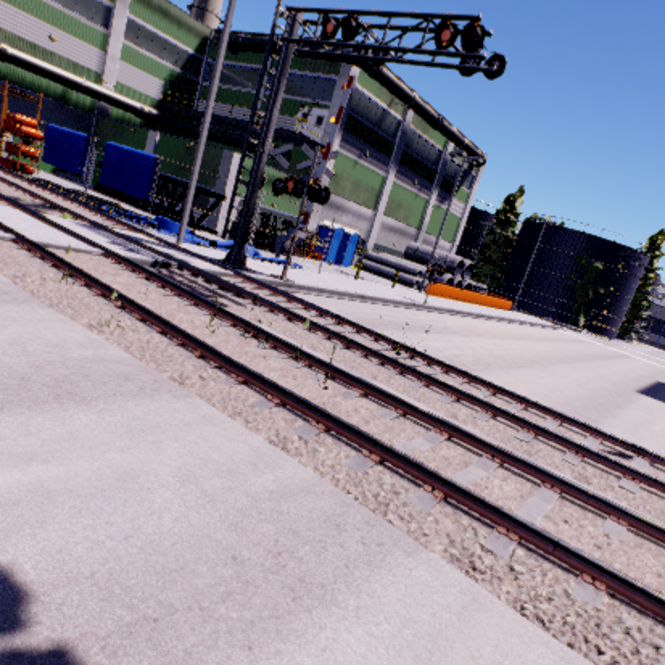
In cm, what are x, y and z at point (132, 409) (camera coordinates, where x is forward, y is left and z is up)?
(624, 231, -93)

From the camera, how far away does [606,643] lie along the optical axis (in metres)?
4.10

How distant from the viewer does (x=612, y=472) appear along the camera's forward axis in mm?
8741

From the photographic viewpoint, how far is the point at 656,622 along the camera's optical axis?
4.43 m

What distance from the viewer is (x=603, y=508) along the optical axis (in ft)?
21.8

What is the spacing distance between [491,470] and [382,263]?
38270mm

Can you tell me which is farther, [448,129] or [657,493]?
[448,129]

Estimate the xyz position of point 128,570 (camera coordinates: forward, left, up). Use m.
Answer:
(3.68, 1.43, -1.70)

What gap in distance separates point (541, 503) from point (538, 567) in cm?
180

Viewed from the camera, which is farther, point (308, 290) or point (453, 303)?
point (453, 303)

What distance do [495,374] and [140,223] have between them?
17378 millimetres

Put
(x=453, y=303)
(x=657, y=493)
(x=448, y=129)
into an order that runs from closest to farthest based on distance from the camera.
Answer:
(x=657, y=493), (x=453, y=303), (x=448, y=129)

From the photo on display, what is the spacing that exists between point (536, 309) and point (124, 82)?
5437 centimetres

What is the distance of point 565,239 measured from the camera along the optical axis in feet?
223

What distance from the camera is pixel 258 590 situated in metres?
3.80

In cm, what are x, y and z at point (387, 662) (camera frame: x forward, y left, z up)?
(340, -39, -230)

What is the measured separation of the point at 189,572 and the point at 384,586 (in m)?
1.59

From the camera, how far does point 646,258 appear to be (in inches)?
2703

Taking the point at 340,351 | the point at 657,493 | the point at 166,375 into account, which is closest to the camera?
the point at 166,375

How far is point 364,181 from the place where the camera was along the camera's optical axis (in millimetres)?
42955

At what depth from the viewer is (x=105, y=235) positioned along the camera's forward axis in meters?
17.6

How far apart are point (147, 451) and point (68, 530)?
4.81 feet
